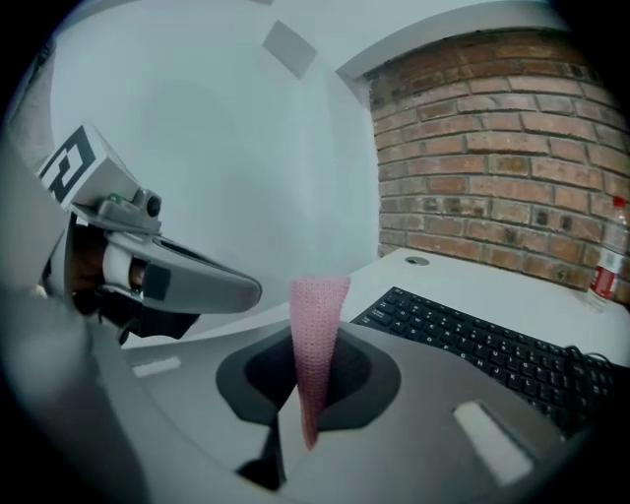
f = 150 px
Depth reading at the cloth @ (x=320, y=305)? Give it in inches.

2.8 inches.

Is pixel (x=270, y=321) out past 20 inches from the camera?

No.

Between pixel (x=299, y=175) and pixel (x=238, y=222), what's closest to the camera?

Pixel (x=238, y=222).

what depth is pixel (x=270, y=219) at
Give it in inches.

14.2 inches.

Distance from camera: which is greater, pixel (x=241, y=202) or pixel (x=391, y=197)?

Pixel (x=391, y=197).

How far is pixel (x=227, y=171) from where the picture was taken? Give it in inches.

11.6 inches.

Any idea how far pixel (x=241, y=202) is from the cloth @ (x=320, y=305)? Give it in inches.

13.1 inches.

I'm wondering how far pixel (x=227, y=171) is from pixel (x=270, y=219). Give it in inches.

6.0 inches.

